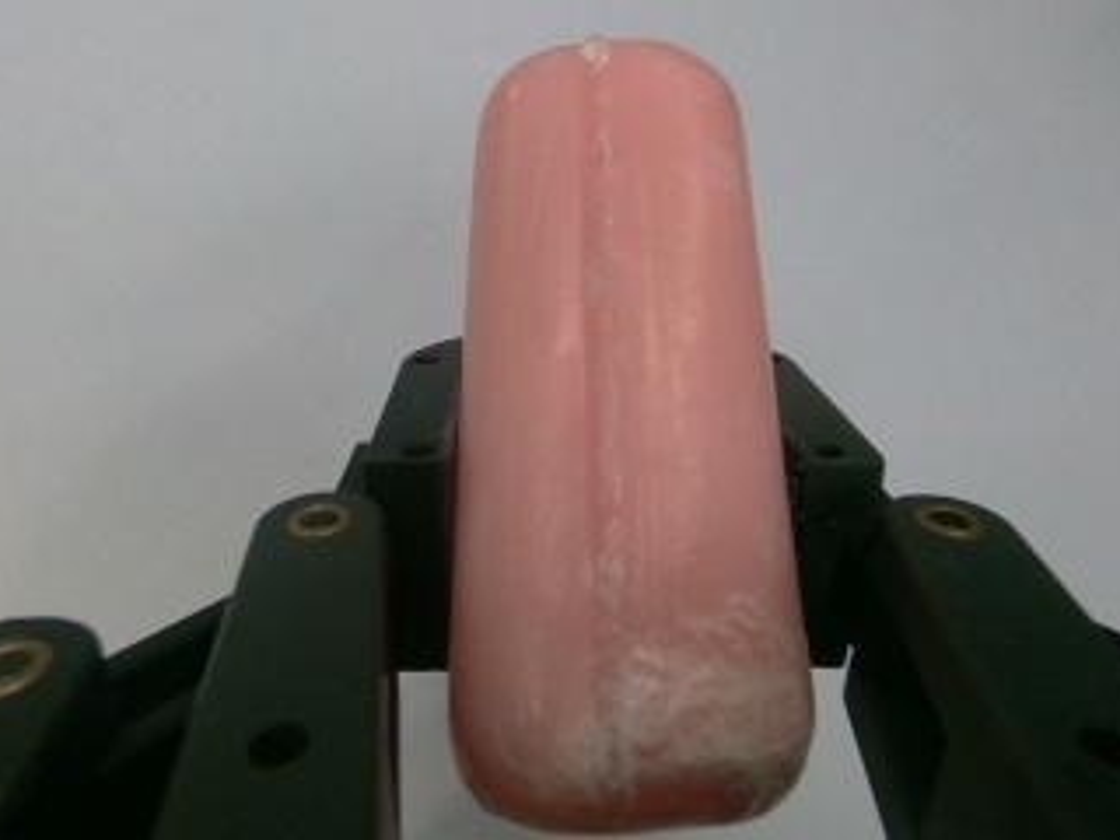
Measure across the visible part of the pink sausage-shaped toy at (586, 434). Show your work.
Physical size: about 3.4 cm
Edge pixels: (460, 434), (778, 434)
Size in the image = 778 - 460 = 318 px
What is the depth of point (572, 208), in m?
0.086
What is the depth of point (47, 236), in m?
0.196
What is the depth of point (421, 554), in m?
0.082
